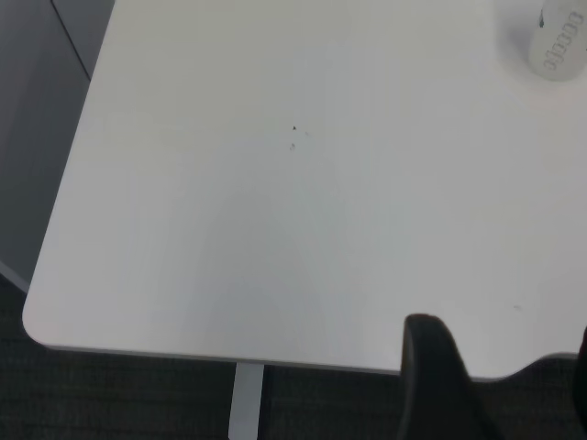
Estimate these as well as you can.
How much extra depth does point 56,389 have over point 393,29? -> Around 59.9 centimetres deeper.
How far off is point 393,315 from whoever took this picture? -> Its depth is about 48.8 centimetres.
Is point 71,53 less than 60 centimetres away from where the picture was taken? -> nope
In this picture, how far from the camera is point 328,268? -> It's 50.8 centimetres away.
Give me the direct distance from point 271,87 to point 393,29. -> Around 15.4 centimetres, point to point.
Depth estimate for point 271,87, please. -> 59.5 centimetres from the camera.
